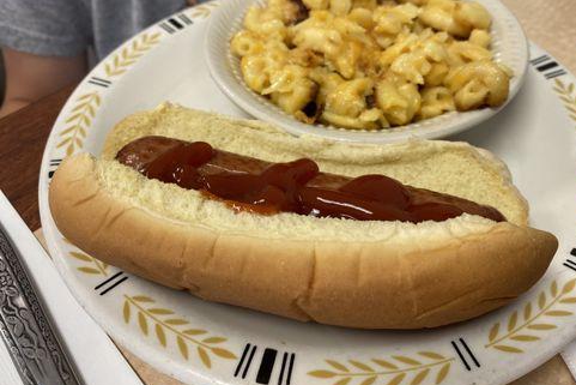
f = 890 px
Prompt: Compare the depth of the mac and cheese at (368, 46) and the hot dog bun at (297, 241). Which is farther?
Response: The mac and cheese

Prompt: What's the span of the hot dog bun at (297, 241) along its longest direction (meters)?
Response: ~0.146 m

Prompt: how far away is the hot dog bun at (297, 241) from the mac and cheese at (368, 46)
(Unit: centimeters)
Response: ~11.8 cm

